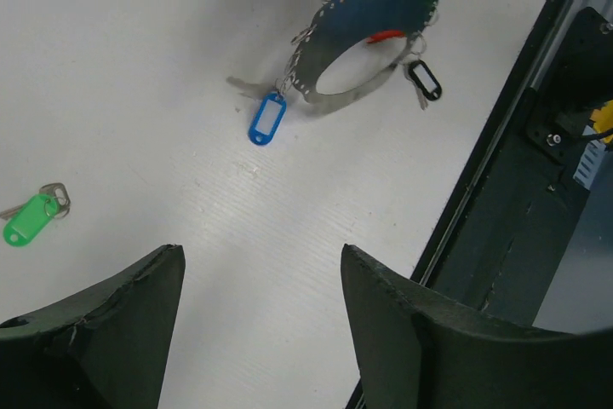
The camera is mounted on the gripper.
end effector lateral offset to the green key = 18 centimetres left
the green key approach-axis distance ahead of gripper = 10 centimetres
